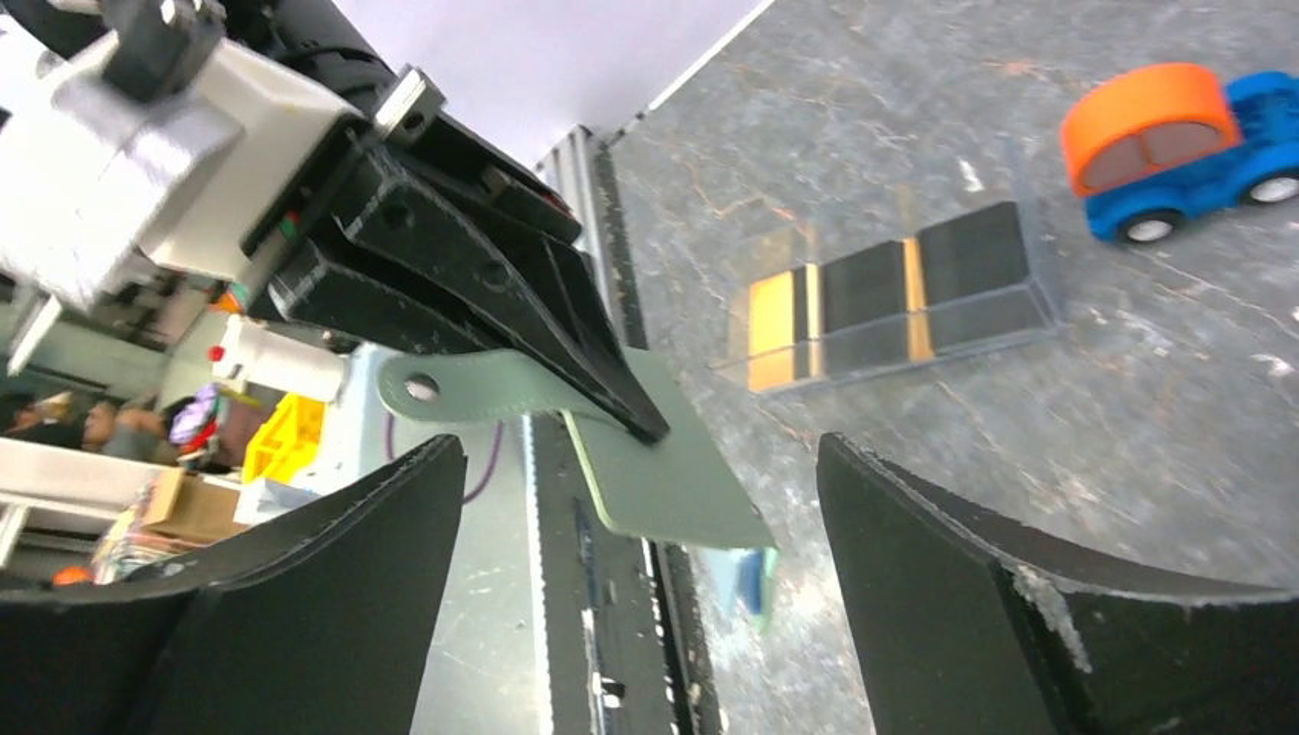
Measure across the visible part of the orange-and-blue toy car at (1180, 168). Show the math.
Physical size ≈ 7.7 cm
Opposite edges: (1180, 63), (1180, 227)
Apparent size = 227 - 63 = 164 px
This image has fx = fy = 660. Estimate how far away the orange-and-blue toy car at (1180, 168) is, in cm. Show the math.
Depth = focal length × physical size / apparent size = 660 × 7.7 / 164 = 31.0 cm
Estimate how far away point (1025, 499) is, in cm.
33.6
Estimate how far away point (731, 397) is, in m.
0.492
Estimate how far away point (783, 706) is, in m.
0.381
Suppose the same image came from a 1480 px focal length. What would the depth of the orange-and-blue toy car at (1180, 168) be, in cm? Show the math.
Depth = focal length × physical size / apparent size = 1480 × 7.7 / 164 = 69.5 cm
